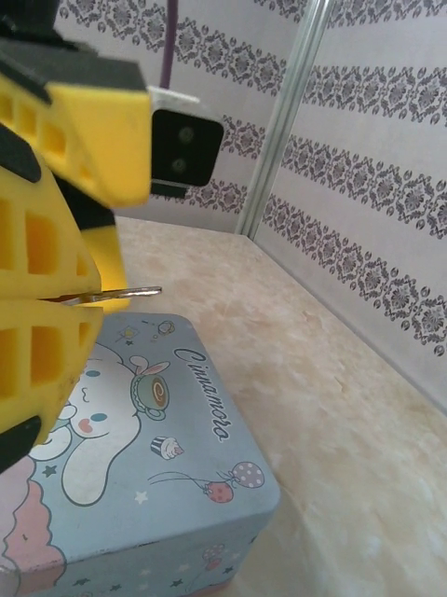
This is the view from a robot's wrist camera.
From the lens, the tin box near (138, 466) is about 17.3 cm away.
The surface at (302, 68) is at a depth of 75.9 cm.
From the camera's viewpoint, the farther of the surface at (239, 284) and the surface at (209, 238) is the surface at (209, 238).
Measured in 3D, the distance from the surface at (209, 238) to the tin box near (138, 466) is 63.5 cm.
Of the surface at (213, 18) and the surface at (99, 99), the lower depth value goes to the surface at (99, 99).
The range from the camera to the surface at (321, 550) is 24.0 cm.
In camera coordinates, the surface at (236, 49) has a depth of 71.5 cm.
